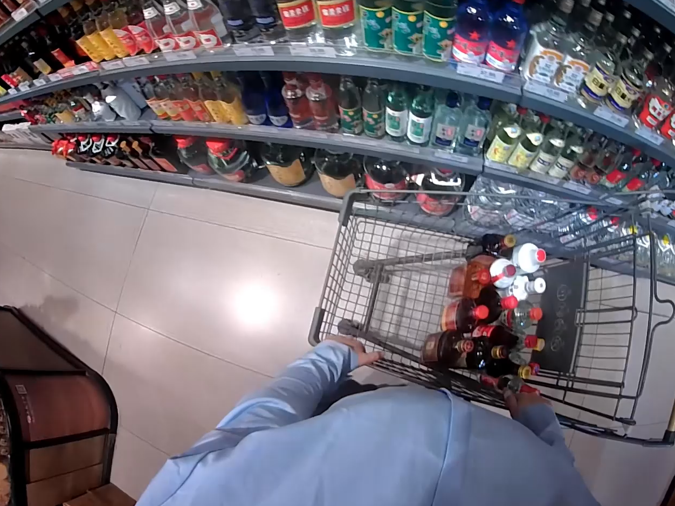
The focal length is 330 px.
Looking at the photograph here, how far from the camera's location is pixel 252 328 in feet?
4.557

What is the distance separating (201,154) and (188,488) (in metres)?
1.325

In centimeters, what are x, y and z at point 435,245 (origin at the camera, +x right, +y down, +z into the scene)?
(28.4, -1.8, 93.2)

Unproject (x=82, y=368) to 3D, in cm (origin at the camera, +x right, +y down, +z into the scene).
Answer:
(-129.5, 63.1, 126.2)

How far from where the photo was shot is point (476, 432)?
9.72 inches

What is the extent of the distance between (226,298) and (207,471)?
1.311 meters

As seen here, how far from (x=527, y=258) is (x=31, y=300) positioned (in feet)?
8.318

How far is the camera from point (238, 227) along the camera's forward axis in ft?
4.780

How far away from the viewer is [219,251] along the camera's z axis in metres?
1.442

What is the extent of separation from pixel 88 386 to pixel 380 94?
173.5cm

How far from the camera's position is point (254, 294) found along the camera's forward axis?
1.410 m

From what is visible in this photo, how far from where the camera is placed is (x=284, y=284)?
1.411 meters

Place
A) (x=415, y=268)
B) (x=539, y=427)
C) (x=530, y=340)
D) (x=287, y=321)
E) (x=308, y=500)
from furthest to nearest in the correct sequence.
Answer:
1. (x=287, y=321)
2. (x=415, y=268)
3. (x=530, y=340)
4. (x=539, y=427)
5. (x=308, y=500)

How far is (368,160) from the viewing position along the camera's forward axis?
112.1cm

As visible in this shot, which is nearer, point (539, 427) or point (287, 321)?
point (539, 427)

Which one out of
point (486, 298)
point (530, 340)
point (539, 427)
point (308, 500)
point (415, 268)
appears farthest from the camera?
point (415, 268)

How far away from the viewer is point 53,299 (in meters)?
1.402

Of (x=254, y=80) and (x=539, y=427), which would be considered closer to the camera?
(x=539, y=427)

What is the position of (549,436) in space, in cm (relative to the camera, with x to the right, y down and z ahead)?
(35.2, 29.8, 39.5)

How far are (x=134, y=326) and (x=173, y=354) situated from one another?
27.6cm

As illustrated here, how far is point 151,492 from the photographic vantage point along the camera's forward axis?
0.496 ft

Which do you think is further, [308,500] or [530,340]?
[530,340]

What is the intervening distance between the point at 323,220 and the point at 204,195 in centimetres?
59.5
